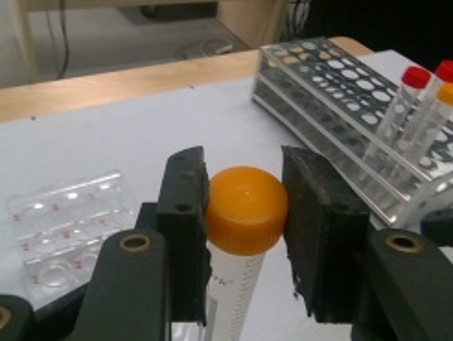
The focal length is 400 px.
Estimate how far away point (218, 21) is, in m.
2.38
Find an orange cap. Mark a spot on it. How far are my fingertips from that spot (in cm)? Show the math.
Where the fingertips would meet: pixel (238, 198), depth ≈ 11.2 cm
Orange cap: pixel (247, 205), depth ≈ 9.2 cm
Forward = object depth − fingertip depth = 9.2 − 11.2 = -2.0 cm
Right of the fingertips ≈ 0.0 cm
Down from the fingertips ≈ 0.1 cm
Total distance = √(forward² + right² + down²) = √((-2.0)² + 0.0² + 0.1²) = 2.0 cm
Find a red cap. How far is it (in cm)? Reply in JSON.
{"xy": [415, 78], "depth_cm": 32.4}
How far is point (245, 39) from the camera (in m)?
2.15
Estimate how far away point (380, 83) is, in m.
0.44
